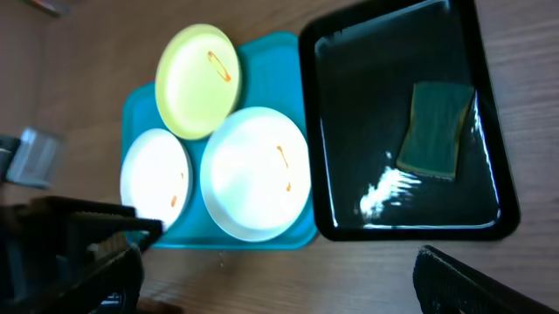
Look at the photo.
How far into the scene is the sponge, counting from the camera, in cm? Format: JSON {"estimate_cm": 28.9}
Operator check: the sponge left or right of TCP? Format: JSON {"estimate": "right"}
